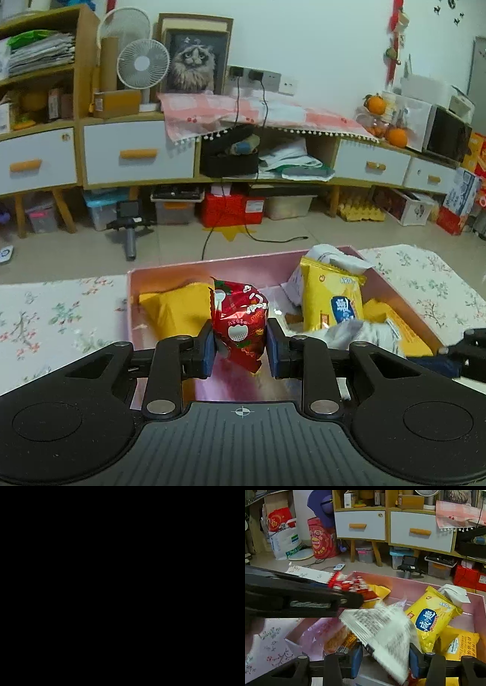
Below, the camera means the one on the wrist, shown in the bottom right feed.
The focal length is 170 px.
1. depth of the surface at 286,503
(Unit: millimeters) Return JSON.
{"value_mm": 1555}
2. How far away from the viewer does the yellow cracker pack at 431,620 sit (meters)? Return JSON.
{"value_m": 0.189}
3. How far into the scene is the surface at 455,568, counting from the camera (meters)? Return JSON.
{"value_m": 0.893}
